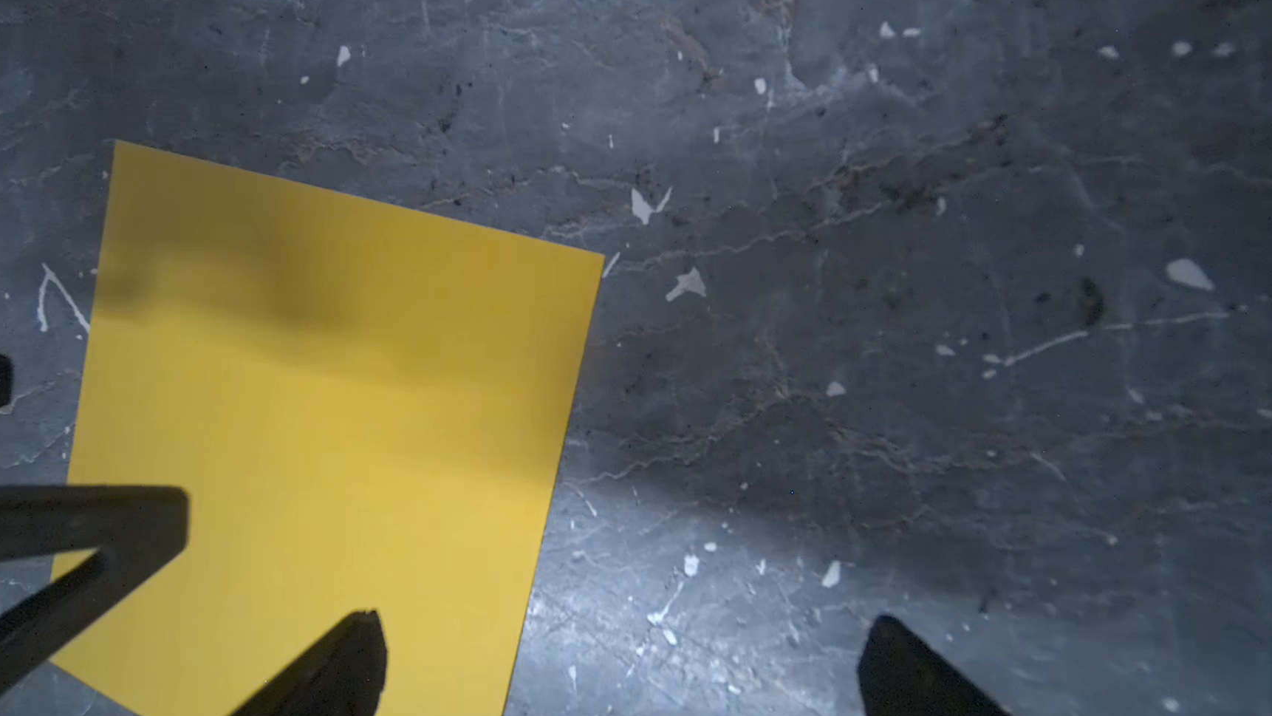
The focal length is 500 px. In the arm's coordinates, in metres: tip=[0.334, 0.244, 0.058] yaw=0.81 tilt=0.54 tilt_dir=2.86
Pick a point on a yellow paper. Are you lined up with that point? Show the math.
Yellow paper: pixel (335, 350)
Going straight down, the gripper lands at: (661, 546)
Error right in the picture ≈ -0.108 m
Error up in the picture ≈ 0.052 m
Picture right, in the arm's axes = (cos(yaw), sin(yaw)) = (cos(0.81), sin(0.81)) = (0.689, 0.724)
Picture up, in the arm's axes = (-sin(yaw), cos(yaw)) = (-0.724, 0.689)
Move = error right × picture right + error up × picture up = -0.108 × (0.689, 0.724) + 0.052 × (-0.724, 0.689) = (-0.112, -0.042) m
Goal = tip + move = (0.334, 0.244) + (-0.112, -0.042) = (0.222, 0.202) m
Length of the move = √((-0.112)² + (-0.042)²) = 0.120 m
Lined up (within 0.02 m)? 0.120 ≥ 0.02, so no
